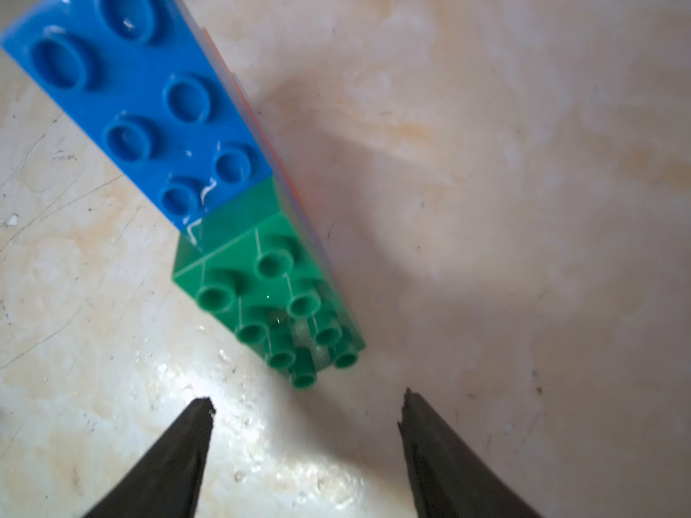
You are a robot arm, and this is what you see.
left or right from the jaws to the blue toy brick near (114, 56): Left
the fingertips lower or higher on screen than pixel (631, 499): Higher
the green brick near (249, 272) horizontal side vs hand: Left
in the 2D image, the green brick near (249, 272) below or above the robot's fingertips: Above
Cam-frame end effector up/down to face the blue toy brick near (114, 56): Up
